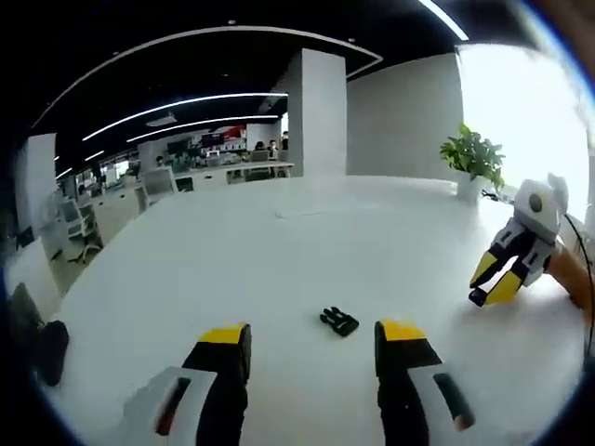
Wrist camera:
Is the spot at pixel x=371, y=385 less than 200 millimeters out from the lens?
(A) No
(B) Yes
(B) Yes
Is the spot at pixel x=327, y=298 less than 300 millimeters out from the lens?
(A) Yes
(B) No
(A) Yes
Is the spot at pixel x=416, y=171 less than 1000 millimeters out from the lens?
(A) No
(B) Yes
(A) No
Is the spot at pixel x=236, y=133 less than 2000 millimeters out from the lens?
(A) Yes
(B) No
(B) No
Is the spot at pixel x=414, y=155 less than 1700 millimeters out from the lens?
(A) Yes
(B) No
(B) No
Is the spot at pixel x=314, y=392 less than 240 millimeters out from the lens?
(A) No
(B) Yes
(B) Yes
